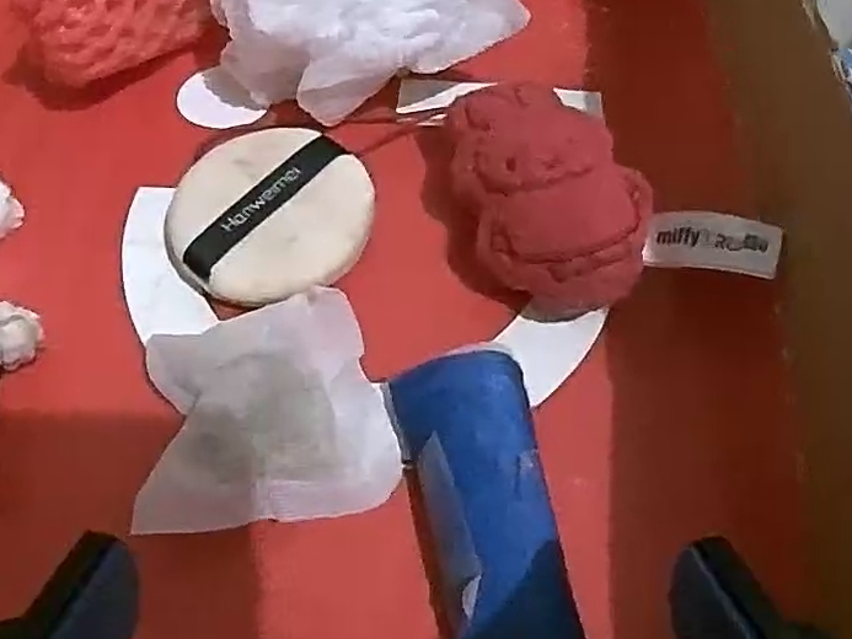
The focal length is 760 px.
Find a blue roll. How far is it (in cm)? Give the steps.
Position in the image: (464, 413)
Endpoints: (432, 541), (552, 512)
Apparent span = sqrt((552 - 432)^2 + (541 - 512)^2) = 123 px
Real span ≈ 2.5 cm
Depth = focal length * real span / apparent span = 760 * 2.5 / 123 = 15.4 cm
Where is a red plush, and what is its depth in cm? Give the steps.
Position in the image: (560, 235)
Endpoints: (477, 220), (630, 168)
Apparent span = sqrt((630 - 477)^2 + (220 - 168)^2) = 162 px
Real span ≈ 4.0 cm
Depth = focal length * real span / apparent span = 760 * 4.0 / 162 = 18.8 cm
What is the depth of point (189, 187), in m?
0.198
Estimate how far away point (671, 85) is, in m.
0.213
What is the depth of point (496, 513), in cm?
15.0
